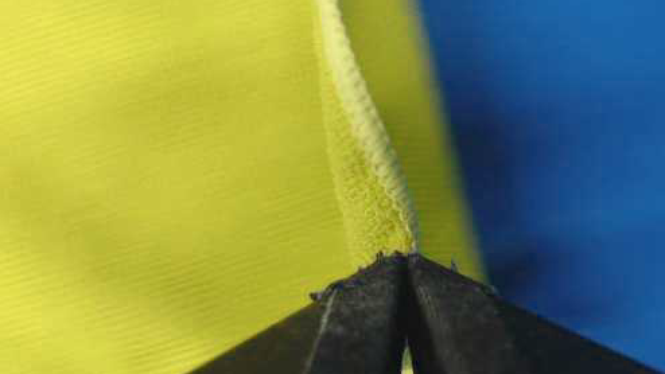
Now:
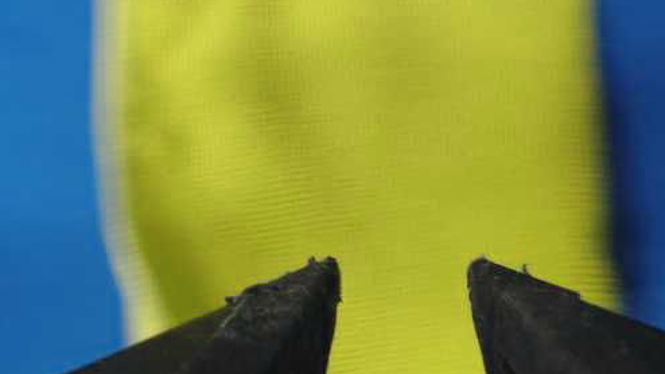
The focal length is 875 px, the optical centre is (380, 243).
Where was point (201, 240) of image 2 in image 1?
out of view
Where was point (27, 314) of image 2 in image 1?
out of view
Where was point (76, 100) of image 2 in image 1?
out of view
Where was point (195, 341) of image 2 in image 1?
on the gripper
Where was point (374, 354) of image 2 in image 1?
out of view
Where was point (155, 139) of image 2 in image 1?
out of view
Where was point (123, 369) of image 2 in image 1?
on the gripper
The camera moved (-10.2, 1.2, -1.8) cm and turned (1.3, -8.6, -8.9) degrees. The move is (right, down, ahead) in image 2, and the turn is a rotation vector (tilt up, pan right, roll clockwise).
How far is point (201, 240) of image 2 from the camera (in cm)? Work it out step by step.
Match in image 1: out of view, so can't triangulate
Depth ≈ 25.3 cm
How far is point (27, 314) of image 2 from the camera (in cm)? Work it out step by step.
Match in image 1: out of view, so can't triangulate
Depth ≈ 25.8 cm
